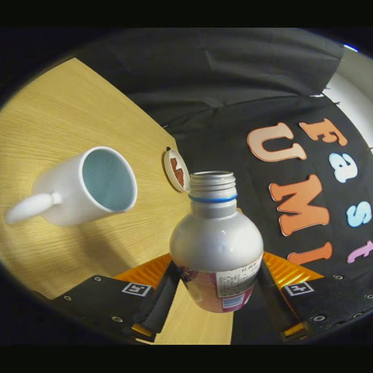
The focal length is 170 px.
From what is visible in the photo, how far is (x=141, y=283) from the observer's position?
86mm

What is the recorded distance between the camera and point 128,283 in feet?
0.26

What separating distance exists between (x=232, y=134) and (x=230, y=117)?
0.11 meters

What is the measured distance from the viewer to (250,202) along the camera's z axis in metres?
0.67

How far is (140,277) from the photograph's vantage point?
0.09 metres

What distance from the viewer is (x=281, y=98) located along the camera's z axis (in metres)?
0.65

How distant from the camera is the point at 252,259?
3.62 inches

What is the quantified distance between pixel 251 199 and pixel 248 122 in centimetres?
42.4

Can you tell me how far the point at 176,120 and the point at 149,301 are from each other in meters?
0.85

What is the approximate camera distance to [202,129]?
30.67 inches

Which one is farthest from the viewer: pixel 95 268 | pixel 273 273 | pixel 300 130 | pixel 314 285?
pixel 300 130

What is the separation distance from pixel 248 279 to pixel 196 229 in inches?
2.36

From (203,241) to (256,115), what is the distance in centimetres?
82.3

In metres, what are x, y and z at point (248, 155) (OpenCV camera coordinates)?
(0.273, -0.161, 0.700)

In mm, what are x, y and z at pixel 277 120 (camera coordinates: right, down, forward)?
(436, -381, 675)

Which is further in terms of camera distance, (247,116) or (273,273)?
(247,116)

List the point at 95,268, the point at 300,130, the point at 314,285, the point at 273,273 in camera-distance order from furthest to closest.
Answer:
the point at 300,130 > the point at 95,268 > the point at 273,273 > the point at 314,285

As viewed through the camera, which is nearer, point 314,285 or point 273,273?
point 314,285

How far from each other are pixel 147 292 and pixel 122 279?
29mm

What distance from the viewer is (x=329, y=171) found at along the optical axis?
56.1 centimetres

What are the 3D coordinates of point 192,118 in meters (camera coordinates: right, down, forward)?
(0.018, -0.391, 0.773)

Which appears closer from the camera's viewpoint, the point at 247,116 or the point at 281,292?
the point at 281,292

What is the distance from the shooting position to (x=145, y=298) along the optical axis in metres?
0.07
